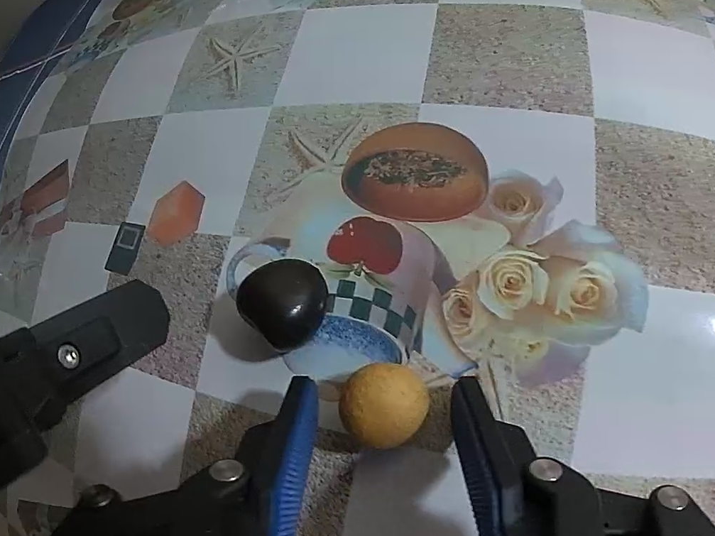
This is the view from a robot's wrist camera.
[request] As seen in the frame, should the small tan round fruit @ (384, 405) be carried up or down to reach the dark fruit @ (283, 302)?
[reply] up
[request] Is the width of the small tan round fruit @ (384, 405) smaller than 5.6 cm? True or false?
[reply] true
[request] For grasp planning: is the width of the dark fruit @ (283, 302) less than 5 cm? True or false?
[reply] true
